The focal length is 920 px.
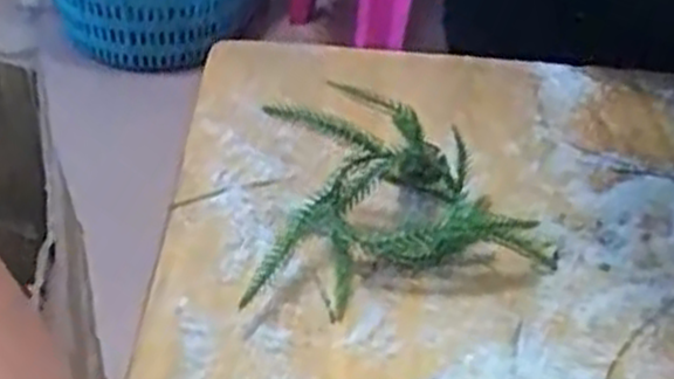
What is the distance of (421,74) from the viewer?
22.22 inches

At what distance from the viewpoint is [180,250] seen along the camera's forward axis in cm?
43.4

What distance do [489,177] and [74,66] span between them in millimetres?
1721

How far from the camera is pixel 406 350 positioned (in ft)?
1.288

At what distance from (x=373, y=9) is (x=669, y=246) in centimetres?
172.3

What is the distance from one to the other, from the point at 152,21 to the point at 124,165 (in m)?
0.324

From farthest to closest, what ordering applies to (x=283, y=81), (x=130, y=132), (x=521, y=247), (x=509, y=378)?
(x=130, y=132)
(x=283, y=81)
(x=521, y=247)
(x=509, y=378)

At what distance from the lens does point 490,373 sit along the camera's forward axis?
38.0 cm

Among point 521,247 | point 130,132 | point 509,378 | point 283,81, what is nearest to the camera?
point 509,378

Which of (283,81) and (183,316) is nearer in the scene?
(183,316)

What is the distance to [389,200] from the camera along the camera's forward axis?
1.543 feet

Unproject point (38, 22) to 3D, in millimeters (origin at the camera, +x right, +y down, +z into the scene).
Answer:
(-685, -383, 2156)

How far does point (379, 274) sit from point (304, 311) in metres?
0.041

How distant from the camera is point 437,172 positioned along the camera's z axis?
0.439m

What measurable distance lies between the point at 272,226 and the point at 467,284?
0.098 m

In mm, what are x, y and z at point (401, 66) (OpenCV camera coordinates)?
(41, -77, 573)

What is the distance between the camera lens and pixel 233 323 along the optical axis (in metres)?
0.399

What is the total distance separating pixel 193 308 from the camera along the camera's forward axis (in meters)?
0.403

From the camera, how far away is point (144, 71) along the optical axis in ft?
6.449

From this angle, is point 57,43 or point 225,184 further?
point 57,43

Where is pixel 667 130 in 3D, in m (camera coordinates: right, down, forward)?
(0.194, -0.035, 0.533)

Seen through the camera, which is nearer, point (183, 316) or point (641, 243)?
point (183, 316)
